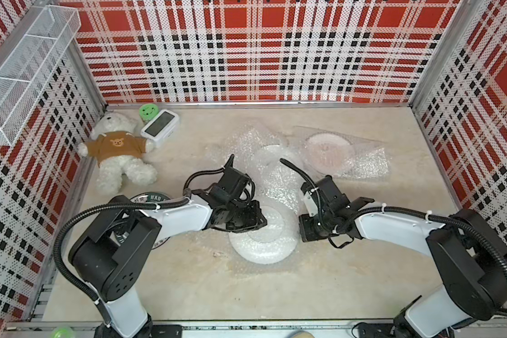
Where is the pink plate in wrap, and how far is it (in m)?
(329, 154), 1.085 m
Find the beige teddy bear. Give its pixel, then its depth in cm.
(120, 151), 103.0 cm
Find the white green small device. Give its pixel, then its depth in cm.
(156, 130), 110.0 cm
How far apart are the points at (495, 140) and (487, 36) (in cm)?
28.8
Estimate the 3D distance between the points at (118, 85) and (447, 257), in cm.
111.7
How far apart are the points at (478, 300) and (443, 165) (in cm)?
77.1
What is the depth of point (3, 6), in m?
0.784
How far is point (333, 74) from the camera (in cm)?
120.9
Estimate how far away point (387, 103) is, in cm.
126.3
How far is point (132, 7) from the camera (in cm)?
97.5
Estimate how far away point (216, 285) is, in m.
0.833
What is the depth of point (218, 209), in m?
0.690
